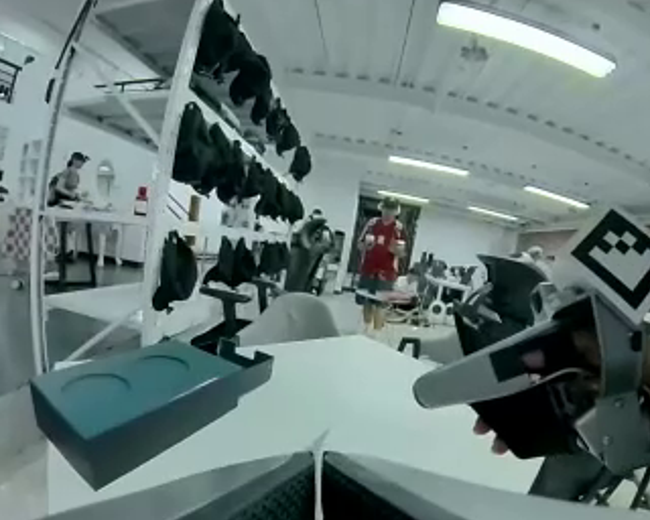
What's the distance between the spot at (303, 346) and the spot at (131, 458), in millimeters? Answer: It comes to 543 millimeters.
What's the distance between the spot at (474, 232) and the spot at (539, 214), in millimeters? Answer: It comes to 1203 millimeters.
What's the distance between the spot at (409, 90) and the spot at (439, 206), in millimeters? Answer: It comes to 2302 millimeters.
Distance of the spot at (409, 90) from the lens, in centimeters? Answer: 316.4 centimeters from the camera.
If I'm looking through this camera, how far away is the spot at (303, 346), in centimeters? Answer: 77.0 centimeters or so.
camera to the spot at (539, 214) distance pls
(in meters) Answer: I'd say 4.727 meters.
